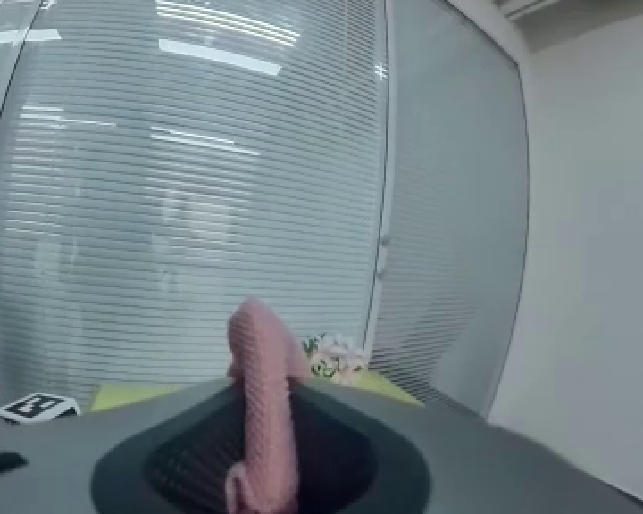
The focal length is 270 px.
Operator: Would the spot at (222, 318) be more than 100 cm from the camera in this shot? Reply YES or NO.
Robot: NO
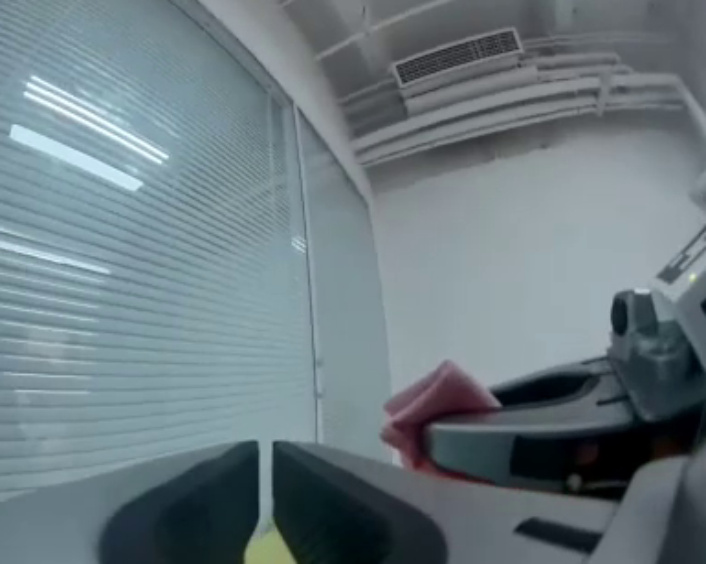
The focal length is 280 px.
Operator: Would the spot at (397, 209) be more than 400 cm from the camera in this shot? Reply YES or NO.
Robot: NO
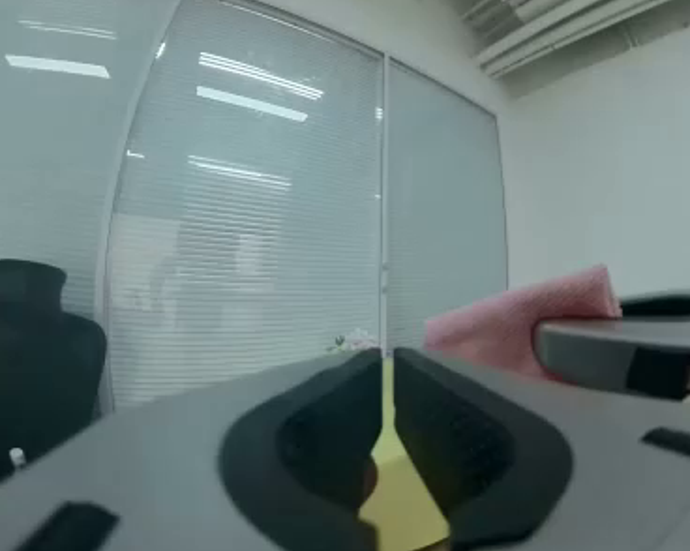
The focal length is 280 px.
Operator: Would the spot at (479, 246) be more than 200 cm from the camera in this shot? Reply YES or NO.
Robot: NO
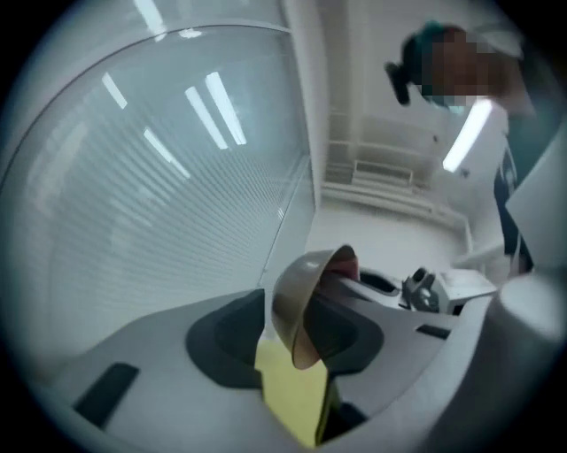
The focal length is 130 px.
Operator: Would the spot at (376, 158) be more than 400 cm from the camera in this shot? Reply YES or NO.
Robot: NO
